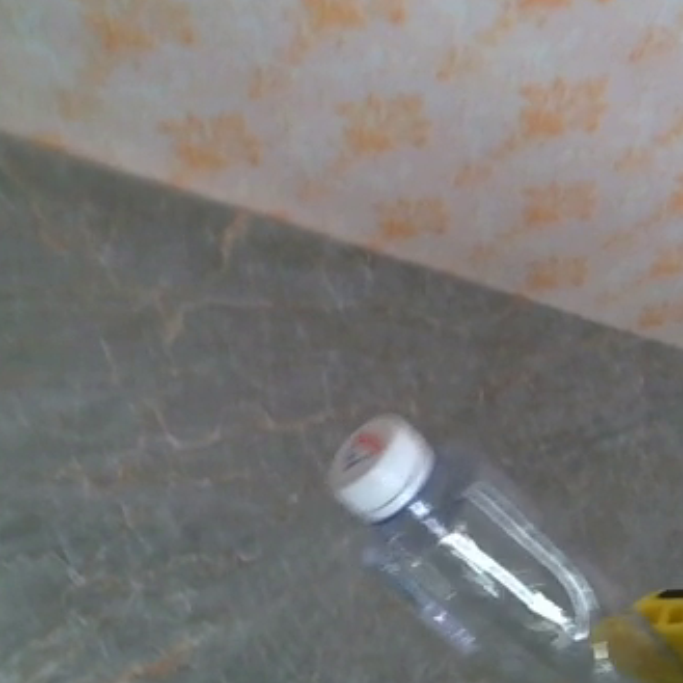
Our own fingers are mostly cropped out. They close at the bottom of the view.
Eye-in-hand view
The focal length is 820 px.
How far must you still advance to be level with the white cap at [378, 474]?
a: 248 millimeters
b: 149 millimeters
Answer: b
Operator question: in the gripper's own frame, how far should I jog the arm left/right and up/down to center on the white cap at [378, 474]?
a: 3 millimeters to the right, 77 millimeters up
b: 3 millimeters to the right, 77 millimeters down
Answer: b
